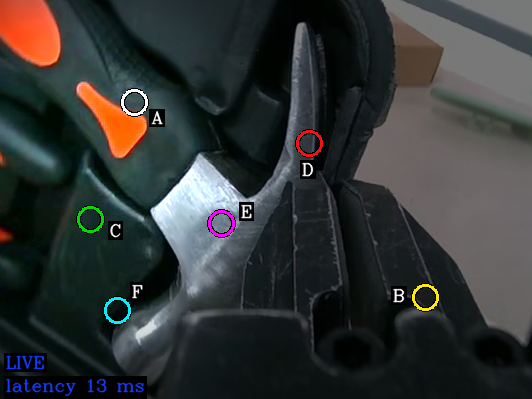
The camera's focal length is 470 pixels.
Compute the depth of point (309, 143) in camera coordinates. 11.7 centimetres
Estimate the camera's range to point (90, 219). 14.0 centimetres
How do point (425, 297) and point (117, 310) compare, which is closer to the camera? point (425, 297)
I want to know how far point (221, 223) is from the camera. 12.0 centimetres
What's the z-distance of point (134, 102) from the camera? 12.7 centimetres
